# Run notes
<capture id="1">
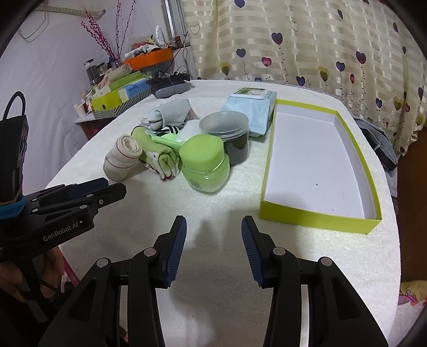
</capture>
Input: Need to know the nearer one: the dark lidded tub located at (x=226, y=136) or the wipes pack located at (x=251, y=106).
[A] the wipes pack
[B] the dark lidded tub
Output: B
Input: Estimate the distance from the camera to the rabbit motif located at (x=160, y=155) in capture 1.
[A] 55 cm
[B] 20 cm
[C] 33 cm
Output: B
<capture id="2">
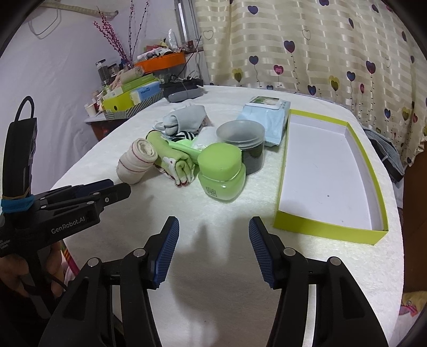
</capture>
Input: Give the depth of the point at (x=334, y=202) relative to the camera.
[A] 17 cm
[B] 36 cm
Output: A
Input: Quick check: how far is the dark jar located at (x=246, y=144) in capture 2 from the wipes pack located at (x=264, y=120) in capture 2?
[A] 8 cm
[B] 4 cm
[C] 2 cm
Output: A
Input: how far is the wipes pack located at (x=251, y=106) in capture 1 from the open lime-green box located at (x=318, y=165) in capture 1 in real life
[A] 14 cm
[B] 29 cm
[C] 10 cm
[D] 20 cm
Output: A
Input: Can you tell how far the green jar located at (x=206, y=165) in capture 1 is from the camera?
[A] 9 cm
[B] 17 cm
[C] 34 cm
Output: B
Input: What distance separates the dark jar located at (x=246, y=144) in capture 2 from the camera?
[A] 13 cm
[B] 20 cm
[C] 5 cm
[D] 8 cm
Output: B
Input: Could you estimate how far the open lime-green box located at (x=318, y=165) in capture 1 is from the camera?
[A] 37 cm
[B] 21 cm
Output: B
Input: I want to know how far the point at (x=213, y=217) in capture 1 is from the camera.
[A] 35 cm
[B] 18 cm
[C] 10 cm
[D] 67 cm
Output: B
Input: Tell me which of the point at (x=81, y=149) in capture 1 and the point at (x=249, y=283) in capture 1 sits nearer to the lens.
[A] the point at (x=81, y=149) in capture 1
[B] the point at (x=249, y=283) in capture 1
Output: B
